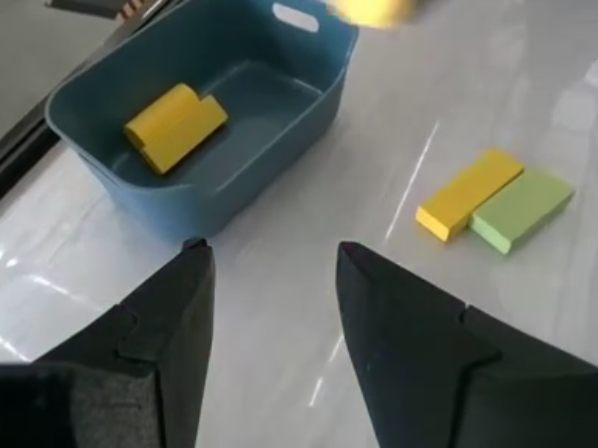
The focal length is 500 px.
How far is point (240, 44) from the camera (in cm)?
45.5
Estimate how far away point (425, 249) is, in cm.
32.0
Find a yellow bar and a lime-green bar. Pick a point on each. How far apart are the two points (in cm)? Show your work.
Yellow bar: at (467, 193), depth: about 32.8 cm
Lime-green bar: at (523, 207), depth: about 31.6 cm
Difference in the image plane: about 3.1 cm
Depth difference = 32.8 - 31.6 = 1.2 cm
Distance = sqrt(difference in the image plane^2 + depth difference^2) = sqrt(3.1^2 + 1.2^2) = 3.3 cm
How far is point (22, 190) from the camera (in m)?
0.413
